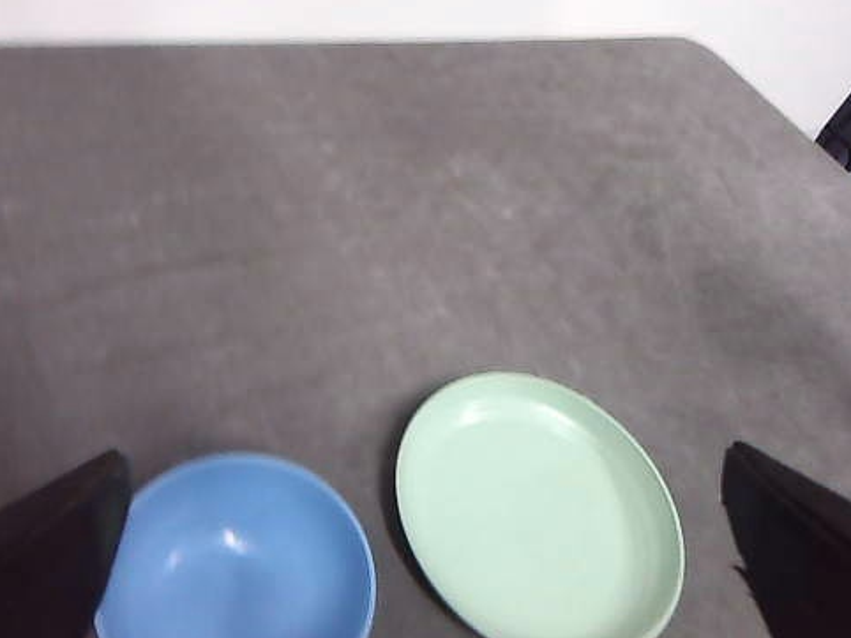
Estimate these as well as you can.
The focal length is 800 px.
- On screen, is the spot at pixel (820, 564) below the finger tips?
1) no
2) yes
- 2)
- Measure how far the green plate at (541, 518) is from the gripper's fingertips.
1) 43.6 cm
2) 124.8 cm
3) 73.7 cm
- 1)
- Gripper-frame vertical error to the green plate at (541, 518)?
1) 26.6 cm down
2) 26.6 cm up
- 1)
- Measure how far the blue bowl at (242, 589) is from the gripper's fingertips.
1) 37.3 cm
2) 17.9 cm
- 1)
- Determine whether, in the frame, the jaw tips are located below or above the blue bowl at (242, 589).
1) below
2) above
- 2)
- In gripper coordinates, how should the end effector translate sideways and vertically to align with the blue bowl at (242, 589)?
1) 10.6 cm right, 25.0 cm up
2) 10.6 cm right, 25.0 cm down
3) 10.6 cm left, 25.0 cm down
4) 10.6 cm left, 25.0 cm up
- 3)
